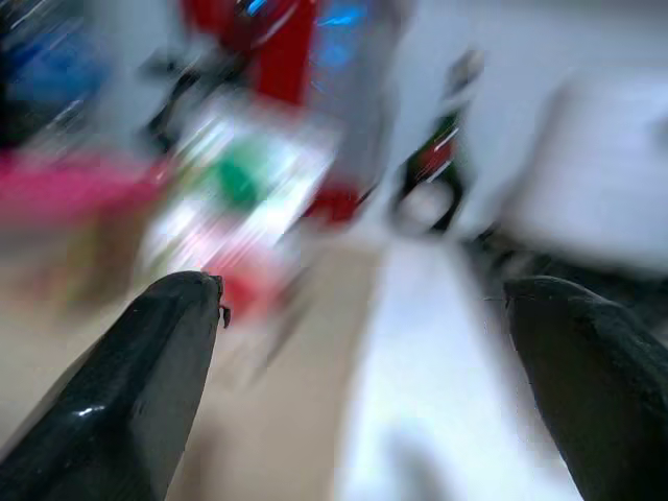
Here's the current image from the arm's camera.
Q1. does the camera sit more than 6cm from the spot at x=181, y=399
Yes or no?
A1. Yes.

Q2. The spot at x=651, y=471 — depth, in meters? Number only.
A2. 0.060

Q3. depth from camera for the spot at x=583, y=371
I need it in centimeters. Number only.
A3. 7.2

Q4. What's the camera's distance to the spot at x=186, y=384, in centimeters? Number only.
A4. 7.7

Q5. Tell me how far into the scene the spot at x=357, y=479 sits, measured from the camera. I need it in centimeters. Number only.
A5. 15.6

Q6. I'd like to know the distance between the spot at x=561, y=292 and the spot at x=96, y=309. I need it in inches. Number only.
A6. 8.2

